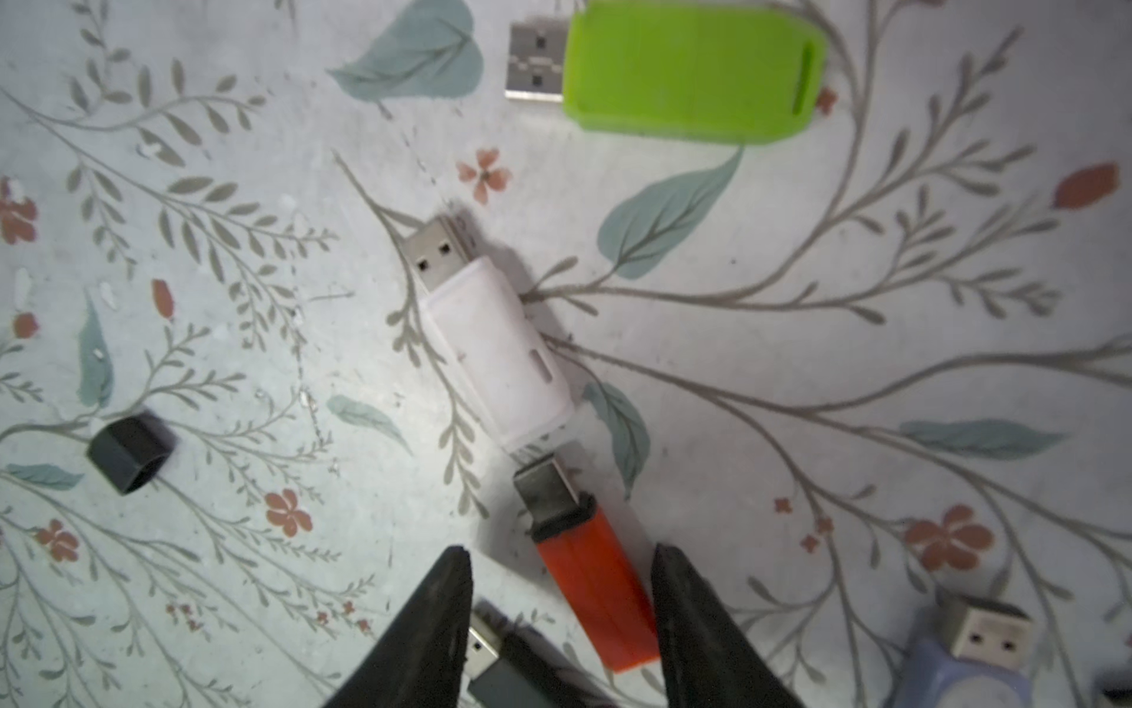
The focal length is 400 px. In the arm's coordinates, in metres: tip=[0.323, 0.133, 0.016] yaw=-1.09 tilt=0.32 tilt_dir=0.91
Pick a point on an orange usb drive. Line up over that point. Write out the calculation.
Orange usb drive: at (591, 592)
Going straight down, the gripper lands at: (563, 572)
Error right in the image: about 0.007 m
Error up in the image: about -0.002 m
Image right, in the arm's axes = (cos(yaw), sin(yaw)) = (cos(-1.09), sin(-1.09)) = (0.462, -0.887)
Image up, in the arm's axes = (-sin(yaw), cos(yaw)) = (0.887, 0.462)
Move = error right * image right + error up * image up = 0.007 * (0.462, -0.887) + (-0.002) * (0.887, 0.462) = (0.001, -0.007) m
New position = tip + move = (0.323, 0.133) + (0.001, -0.007) = (0.324, 0.126) m
Distance to move = sqrt(0.001^2 + (-0.007)^2) = 0.007 m
Lined up already (within 0.02 m)? 0.007 < 0.02, so yes
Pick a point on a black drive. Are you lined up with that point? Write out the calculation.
Black drive: at (509, 668)
Going straight down, the gripper lands at: (563, 572)
Error right in the image: about -0.014 m
Error up in the image: about -0.029 m
Image right, in the arm's axes = (cos(yaw), sin(yaw)) = (cos(-1.09), sin(-1.09)) = (0.462, -0.887)
Image up, in the arm's axes = (-sin(yaw), cos(yaw)) = (0.887, 0.462)
Move = error right * image right + error up * image up = -0.014 * (0.462, -0.887) + (-0.029) * (0.887, 0.462) = (-0.032, -0.001) m
New position = tip + move = (0.323, 0.133) + (-0.032, -0.001) = (0.291, 0.132) m
Distance to move = sqrt((-0.032)^2 + (-0.001)^2) = 0.032 m
Lined up (within 0.02 m)? 0.032 >= 0.02, so no
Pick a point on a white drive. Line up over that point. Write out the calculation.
White drive: at (496, 350)
Going straight down, the gripper lands at: (563, 572)
Error right in the image: about -0.015 m
Error up in the image: about 0.052 m
Image right, in the arm's axes = (cos(yaw), sin(yaw)) = (cos(-1.09), sin(-1.09)) = (0.462, -0.887)
Image up, in the arm's axes = (-sin(yaw), cos(yaw)) = (0.887, 0.462)
Move = error right * image right + error up * image up = -0.015 * (0.462, -0.887) + 0.052 * (0.887, 0.462) = (0.039, 0.037) m
New position = tip + move = (0.323, 0.133) + (0.039, 0.037) = (0.362, 0.170) m
Distance to move = sqrt(0.039^2 + 0.037^2) = 0.054 m
Lined up already (within 0.02 m)? 0.054 >= 0.02, so no
